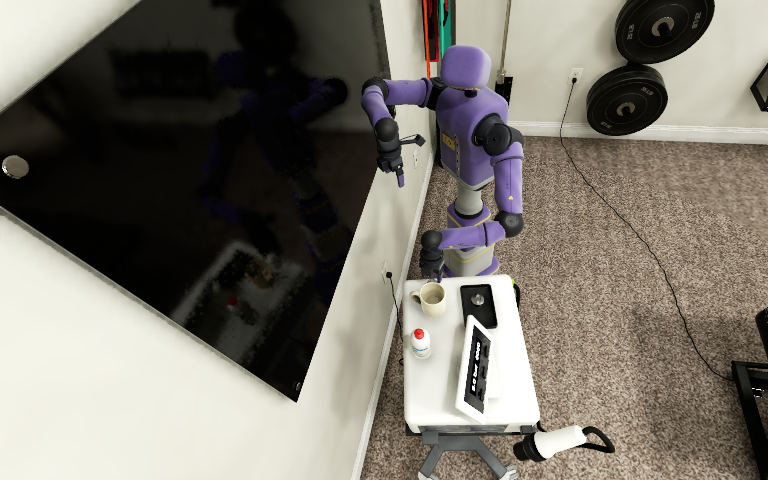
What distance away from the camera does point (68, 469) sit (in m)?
0.470

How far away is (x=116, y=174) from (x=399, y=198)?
1.682 m

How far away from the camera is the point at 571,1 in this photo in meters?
2.249

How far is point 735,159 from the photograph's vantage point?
8.624 ft

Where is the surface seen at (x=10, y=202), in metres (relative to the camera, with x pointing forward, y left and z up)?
(0.358, 0.359, 0.036)

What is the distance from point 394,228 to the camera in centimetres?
204.3

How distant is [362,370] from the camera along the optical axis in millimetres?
1737

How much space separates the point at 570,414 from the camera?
1877mm

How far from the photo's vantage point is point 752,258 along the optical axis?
2.201 m

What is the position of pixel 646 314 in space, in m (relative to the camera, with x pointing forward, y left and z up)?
(2.105, -1.480, -0.420)

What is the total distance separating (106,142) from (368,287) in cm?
130.9

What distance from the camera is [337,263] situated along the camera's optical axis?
1200mm

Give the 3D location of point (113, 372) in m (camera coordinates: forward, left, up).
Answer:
(0.515, 0.373, -0.183)

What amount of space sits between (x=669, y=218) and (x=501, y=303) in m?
1.967

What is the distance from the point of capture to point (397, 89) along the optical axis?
1.161 metres

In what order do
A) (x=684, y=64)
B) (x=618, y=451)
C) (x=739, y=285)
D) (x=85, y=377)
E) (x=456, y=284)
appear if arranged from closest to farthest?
(x=85, y=377)
(x=456, y=284)
(x=618, y=451)
(x=739, y=285)
(x=684, y=64)

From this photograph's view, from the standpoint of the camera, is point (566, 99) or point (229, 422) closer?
point (229, 422)

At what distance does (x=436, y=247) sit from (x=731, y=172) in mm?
2752

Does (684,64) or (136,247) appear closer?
(136,247)

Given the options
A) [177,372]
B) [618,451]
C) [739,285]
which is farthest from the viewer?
[739,285]

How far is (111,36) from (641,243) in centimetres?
275.2

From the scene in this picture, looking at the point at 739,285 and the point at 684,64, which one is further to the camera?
the point at 684,64

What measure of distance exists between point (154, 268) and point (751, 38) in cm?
322.4
